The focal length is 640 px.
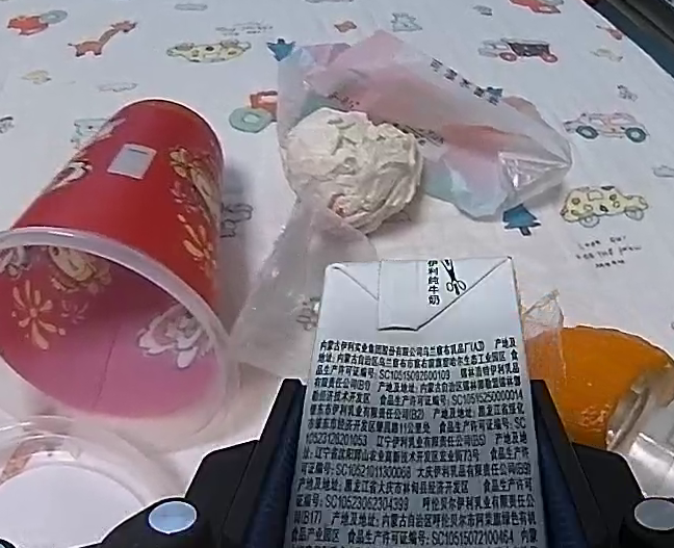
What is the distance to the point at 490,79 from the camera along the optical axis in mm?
360

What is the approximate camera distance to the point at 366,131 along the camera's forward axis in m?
0.236

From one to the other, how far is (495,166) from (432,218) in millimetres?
37

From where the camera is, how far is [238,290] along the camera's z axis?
0.814 feet

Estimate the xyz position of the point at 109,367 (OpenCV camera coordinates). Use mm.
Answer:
(-82, 34, 218)

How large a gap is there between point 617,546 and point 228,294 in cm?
19.2

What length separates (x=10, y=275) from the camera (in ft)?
0.641

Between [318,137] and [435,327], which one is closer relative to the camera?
[435,327]

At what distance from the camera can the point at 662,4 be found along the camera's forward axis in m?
1.011

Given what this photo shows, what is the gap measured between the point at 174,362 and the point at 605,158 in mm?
239

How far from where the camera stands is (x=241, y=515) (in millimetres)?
85

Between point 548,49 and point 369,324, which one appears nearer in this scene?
point 369,324

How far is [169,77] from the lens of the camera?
345 mm

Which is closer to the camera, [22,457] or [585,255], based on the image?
[22,457]

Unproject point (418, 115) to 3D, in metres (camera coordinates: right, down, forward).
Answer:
(0.032, -0.063, 0.249)

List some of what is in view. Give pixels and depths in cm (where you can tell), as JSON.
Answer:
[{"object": "grey rectangular milk carton", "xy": [412, 528], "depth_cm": 9.4}, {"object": "crumpled paper ball", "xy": [352, 168], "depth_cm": 23.0}, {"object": "red paper cup", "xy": [107, 266]}, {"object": "pink-printed plastic wrapper", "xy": [441, 123], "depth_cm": 24.9}]

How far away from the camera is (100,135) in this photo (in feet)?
0.697

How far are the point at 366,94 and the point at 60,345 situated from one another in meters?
0.152
